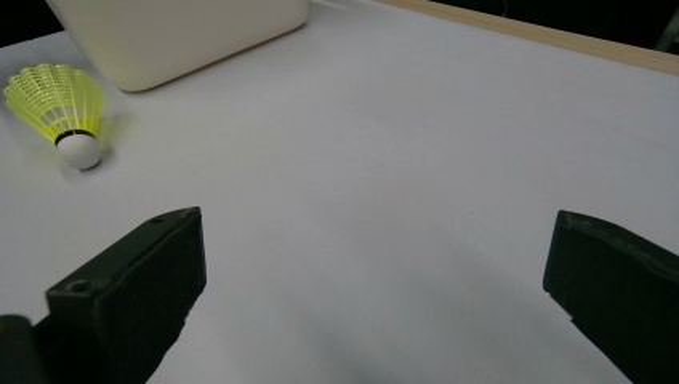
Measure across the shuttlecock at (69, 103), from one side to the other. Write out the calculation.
Real size: about 6.1 cm
Edges: (41, 134), (92, 79)
Apparent size = sqrt((92 - 41)^2 + (134 - 79)^2) = 75 px
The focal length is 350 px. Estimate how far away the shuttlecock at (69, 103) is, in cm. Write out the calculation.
Depth = focal length * real size / apparent size = 350 * 6.1 / 75 = 28.5 cm
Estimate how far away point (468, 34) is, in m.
0.377
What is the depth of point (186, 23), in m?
0.334
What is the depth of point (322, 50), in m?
0.382
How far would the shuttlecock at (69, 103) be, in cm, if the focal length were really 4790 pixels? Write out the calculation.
Depth = focal length * real size / apparent size = 4790 * 6.1 / 75 = 389.6 cm
